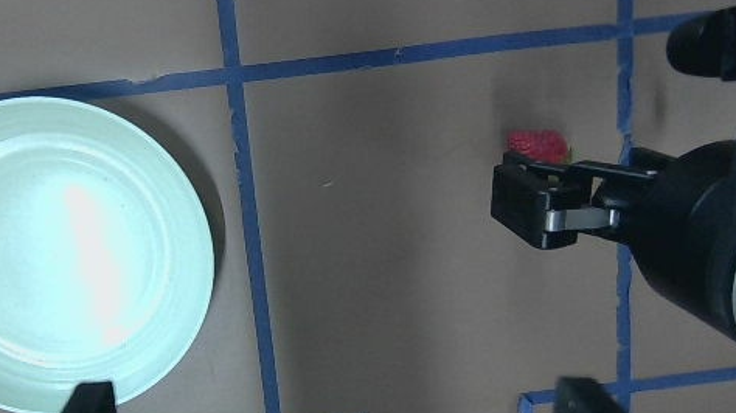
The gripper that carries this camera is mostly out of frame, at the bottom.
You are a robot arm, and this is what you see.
Robot, how far are your fingertips from the pale green plate near (x=45, y=249)? Roughly 33.1 cm
